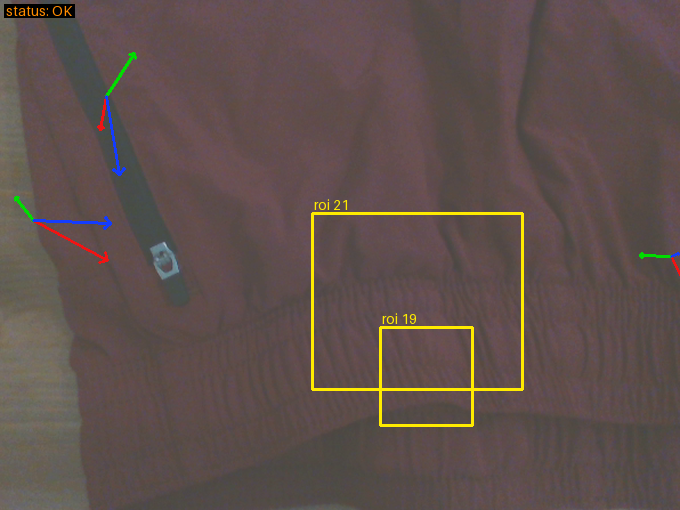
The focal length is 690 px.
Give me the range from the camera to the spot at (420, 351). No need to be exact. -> 0.22 metres.
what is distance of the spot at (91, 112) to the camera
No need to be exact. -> 0.24 metres.
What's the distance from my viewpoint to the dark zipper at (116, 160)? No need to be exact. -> 0.23 metres.
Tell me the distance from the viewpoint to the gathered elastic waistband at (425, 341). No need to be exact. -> 0.23 metres.
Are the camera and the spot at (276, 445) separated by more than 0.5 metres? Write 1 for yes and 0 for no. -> 0
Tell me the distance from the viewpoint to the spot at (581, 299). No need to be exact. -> 0.25 metres.
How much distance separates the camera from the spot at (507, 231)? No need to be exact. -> 0.24 metres.
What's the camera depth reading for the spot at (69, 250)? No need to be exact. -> 0.23 metres.
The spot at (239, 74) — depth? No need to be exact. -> 0.25 metres.
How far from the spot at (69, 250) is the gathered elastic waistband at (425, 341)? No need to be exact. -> 0.12 metres.
